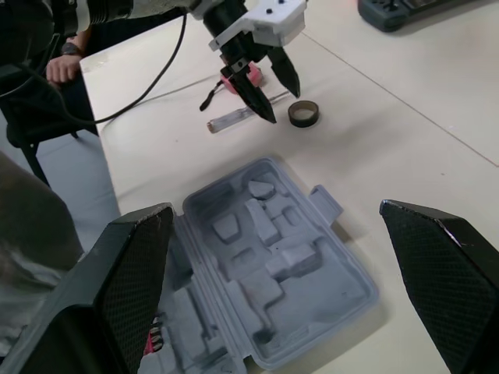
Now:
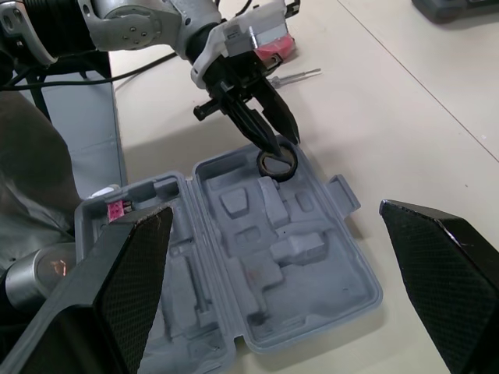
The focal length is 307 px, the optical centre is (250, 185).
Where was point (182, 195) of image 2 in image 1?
[176, 231]
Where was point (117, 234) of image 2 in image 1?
on the gripper
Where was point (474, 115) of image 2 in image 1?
[436, 108]
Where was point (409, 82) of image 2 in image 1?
[372, 88]
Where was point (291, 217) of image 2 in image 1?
[281, 233]
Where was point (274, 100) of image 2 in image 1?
moved
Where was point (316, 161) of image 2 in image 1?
[296, 176]
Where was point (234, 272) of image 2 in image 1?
[234, 295]
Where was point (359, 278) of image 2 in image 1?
[355, 279]
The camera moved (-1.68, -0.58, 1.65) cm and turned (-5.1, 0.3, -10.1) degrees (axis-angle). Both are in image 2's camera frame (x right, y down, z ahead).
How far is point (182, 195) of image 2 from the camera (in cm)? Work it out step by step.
Same point in image 1: (176, 231)
Lens distortion: small
With the camera's turn undone = (176, 231) rotated by (5.1, -0.3, 10.1) degrees = (170, 190)
Shift in x = 170 - 182 = -12 px
Pixels from centre = 170 - 250 = -80 px
Depth = (focal length × move right - pixels from centre × move ahead) / shift = (307 × (-1.68) - (-80) × 1.65) / (-12) = (-515.76 - (-132)) / (-12) = -383.76 / (-12) = 32.0 cm
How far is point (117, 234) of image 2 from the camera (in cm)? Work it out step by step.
Same point in image 1: it moves with the camera, so can't triangulate
Depth ≈ 7.2 cm
